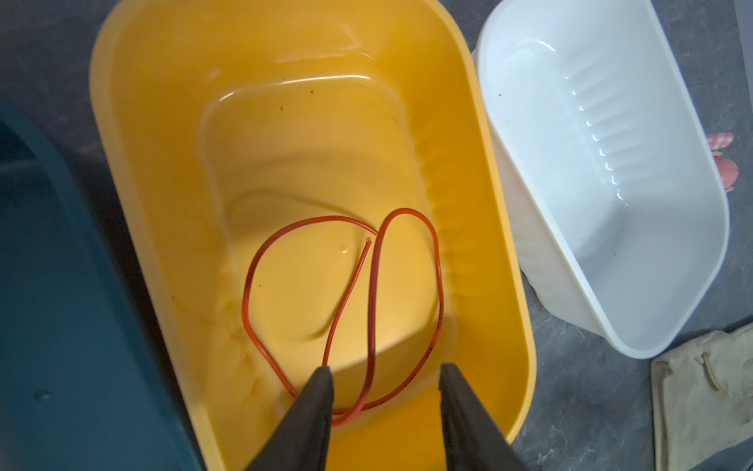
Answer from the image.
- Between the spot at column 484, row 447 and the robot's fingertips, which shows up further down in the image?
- The spot at column 484, row 447.
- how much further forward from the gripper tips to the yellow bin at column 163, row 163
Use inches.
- 2.4 inches.
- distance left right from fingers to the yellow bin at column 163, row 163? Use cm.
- Left: 9.9 centimeters.
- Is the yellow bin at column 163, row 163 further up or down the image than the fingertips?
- Up.
